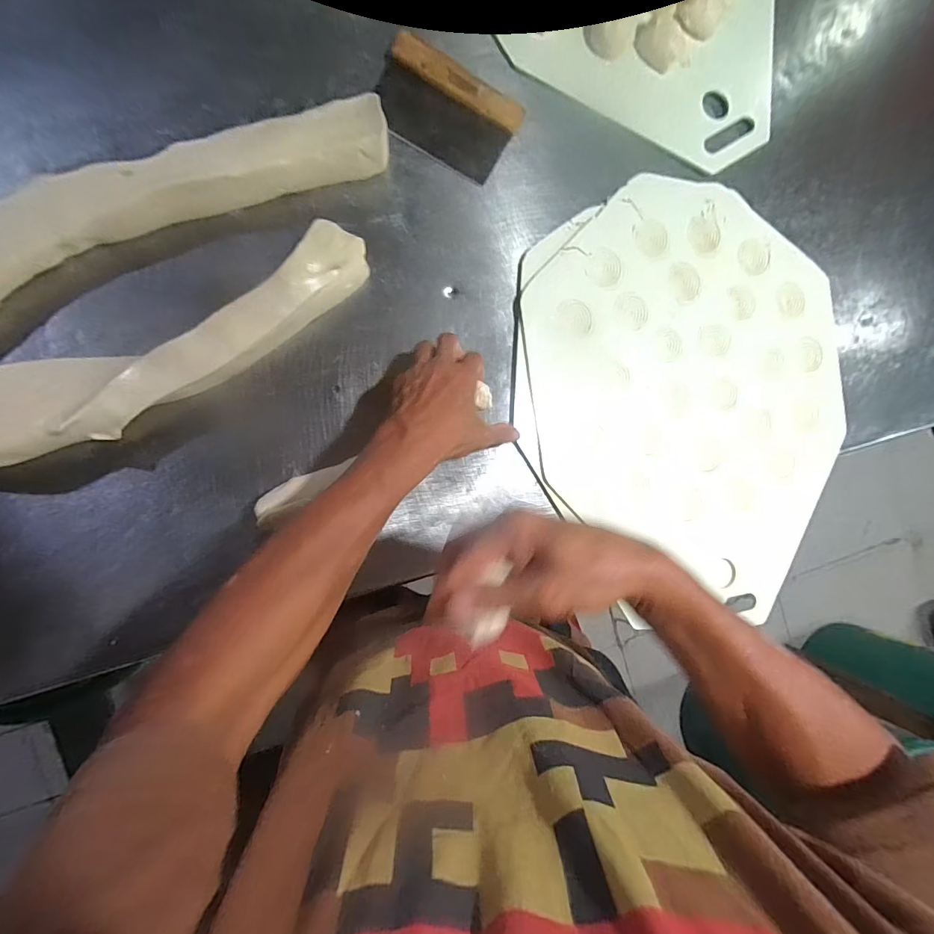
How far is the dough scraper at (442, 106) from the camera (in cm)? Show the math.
Endpoints: (388, 51), (515, 134)
Actual span ≈ 16.3 cm
Span in pixels = √((515 − 388)² + (134 − 51)²) = 152 px
Focal length ≈ 420 px
Distance from the camera = focal length × actual span / span in pixels = 420 × 16.3 / 152 = 45.0 cm
